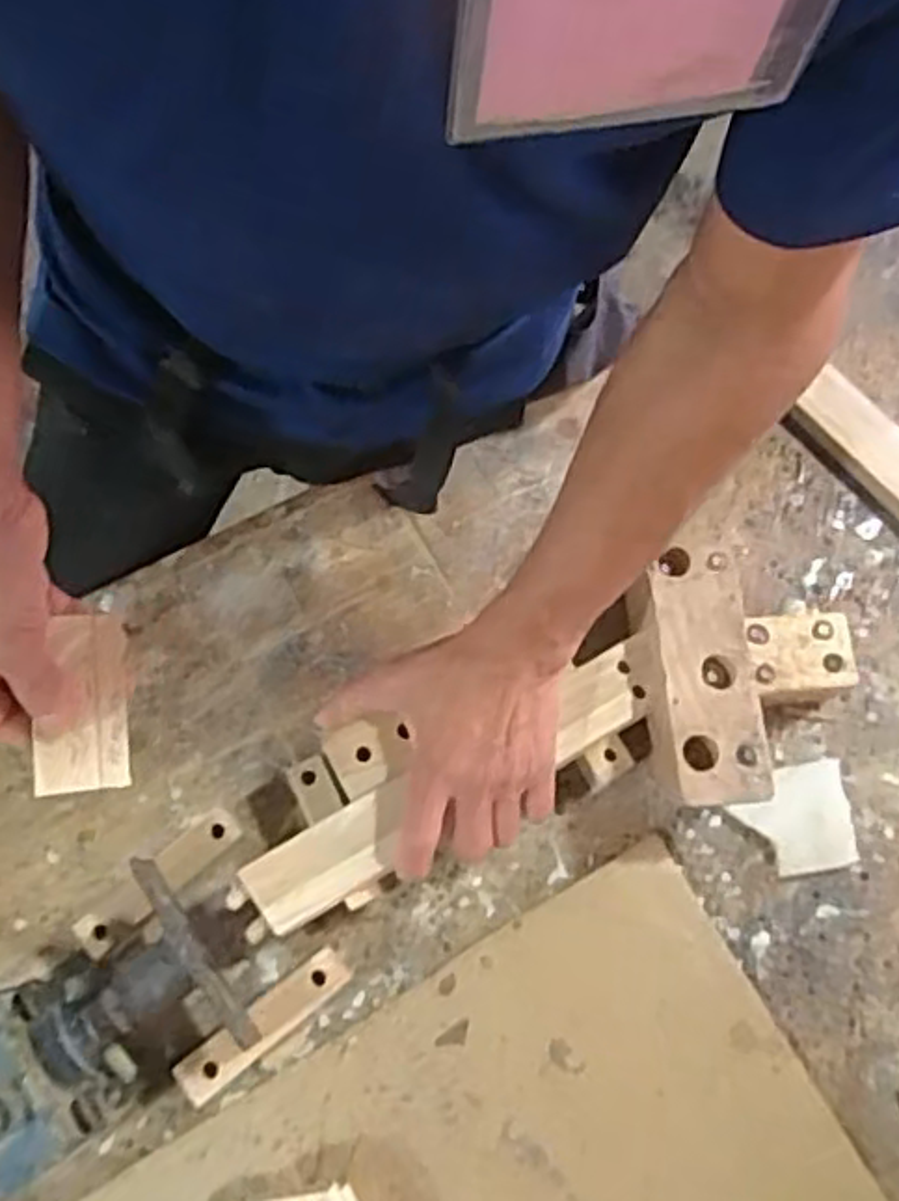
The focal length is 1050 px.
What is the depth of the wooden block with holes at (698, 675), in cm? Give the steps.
Edges: (675, 546), (719, 806)
Physical size: about 16.5 cm
Size in the image = sqrt((719 - 675)^2 + (806 - 546)^2) = 264 px
Distance from the camera = focal length * physical size / size in the image = 1050 * 16.5 / 264 = 65.6 cm
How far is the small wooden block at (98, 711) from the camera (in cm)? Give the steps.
Edges: (79, 612), (81, 793)
Physical size: about 9.1 cm
Size in the image = sqrt((81 - 79)^2 + (793 - 612)^2) = 181 px
Distance from the camera = focal length * physical size / size in the image = 1050 * 9.1 / 181 = 52.8 cm
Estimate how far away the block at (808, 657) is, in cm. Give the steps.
Edges: (749, 656), (855, 656)
Physical size: about 6.8 cm
Size in the image = 855 - 749 = 106 px
Distance from the camera = focal length * physical size / size in the image = 1050 * 6.8 / 106 = 67.4 cm
